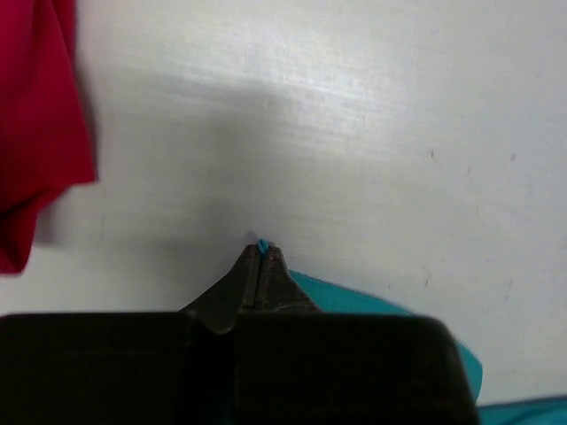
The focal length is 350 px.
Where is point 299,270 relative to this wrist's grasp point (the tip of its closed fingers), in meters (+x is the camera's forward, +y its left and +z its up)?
(0.010, -0.014, -0.008)

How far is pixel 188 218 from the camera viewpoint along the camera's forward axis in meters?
0.148

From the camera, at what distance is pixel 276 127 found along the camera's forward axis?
0.467 feet

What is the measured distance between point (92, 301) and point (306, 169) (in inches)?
4.44

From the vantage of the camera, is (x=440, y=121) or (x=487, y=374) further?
(x=487, y=374)

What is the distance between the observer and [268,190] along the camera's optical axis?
0.488 feet

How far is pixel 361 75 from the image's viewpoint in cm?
14.0

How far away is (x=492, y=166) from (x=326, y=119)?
0.079 meters

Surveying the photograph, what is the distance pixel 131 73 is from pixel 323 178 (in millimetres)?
88

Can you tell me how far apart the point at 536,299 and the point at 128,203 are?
0.667 feet

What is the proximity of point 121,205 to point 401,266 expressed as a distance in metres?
0.129

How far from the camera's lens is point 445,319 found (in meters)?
0.173

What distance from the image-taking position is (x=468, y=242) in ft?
0.537

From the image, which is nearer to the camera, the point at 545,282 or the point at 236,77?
the point at 236,77

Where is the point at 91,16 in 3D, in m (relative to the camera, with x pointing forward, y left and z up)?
(0.125, 0.070, 0.074)

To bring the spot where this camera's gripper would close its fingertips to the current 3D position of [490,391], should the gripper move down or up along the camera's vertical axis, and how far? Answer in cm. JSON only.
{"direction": "down", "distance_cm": 7.9}

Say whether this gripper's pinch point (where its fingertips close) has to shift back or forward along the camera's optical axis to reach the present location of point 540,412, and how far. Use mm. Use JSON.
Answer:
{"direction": "forward", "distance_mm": 33}

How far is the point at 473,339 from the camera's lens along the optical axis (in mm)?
178

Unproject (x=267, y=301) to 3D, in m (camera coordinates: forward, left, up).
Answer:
(0.086, 0.003, -0.021)

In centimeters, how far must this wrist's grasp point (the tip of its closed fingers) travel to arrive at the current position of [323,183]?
3.9

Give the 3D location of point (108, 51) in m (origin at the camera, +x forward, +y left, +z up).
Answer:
(0.129, 0.065, 0.063)

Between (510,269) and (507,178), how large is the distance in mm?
47

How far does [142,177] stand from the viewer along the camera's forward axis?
14.2cm

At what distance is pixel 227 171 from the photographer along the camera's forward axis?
0.475 ft
